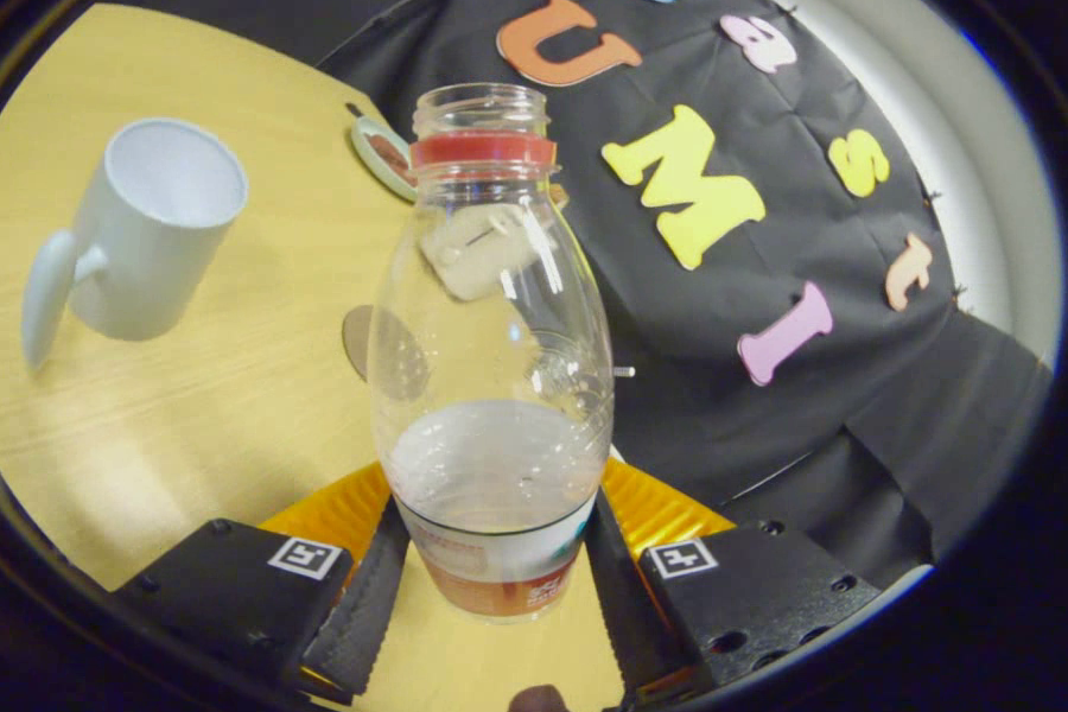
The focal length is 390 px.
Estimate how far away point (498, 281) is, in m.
0.083
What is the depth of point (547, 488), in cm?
8.7
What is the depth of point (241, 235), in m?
0.291
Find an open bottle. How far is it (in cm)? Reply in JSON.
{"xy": [490, 341], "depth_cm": 8.3}
